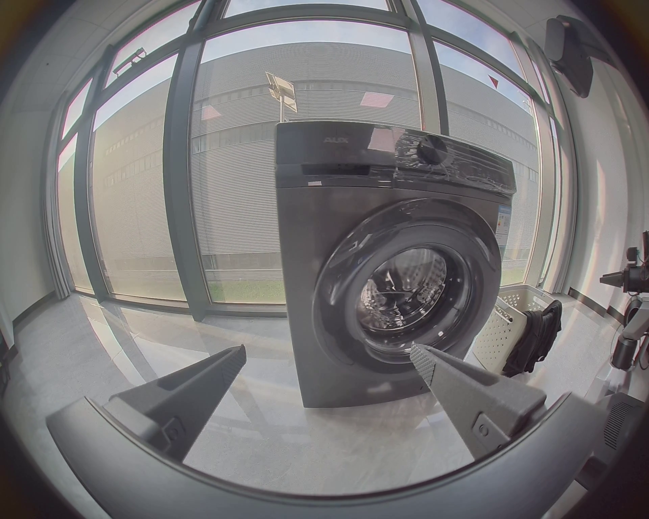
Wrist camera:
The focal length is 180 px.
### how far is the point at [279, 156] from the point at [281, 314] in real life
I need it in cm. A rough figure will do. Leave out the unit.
97

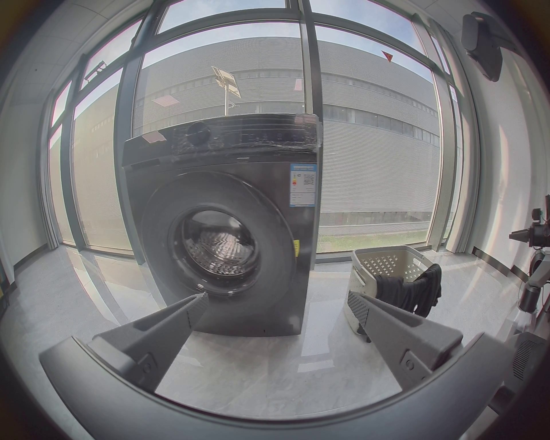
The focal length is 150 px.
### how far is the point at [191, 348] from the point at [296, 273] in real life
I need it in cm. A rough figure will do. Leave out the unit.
60

